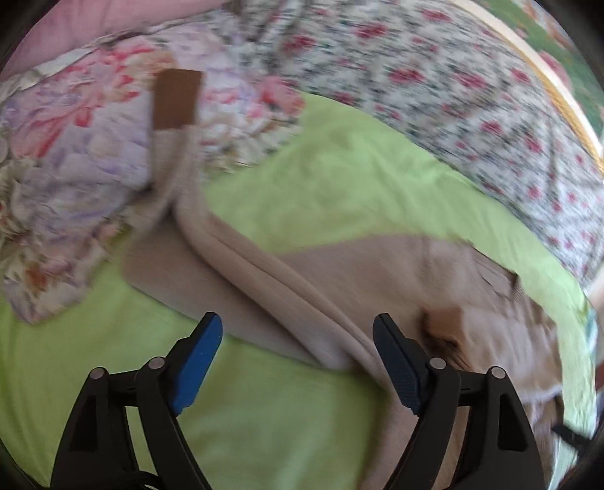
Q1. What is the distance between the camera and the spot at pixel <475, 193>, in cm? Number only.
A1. 32.7

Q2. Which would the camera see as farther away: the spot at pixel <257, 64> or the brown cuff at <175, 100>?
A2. spot at pixel <257, 64>

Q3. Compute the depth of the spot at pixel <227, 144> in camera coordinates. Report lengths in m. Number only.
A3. 0.281

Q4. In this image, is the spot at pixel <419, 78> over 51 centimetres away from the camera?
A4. no

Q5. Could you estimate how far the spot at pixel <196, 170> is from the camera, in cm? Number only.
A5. 19.5

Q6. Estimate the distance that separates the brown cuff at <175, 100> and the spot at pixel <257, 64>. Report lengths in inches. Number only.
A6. 8.1

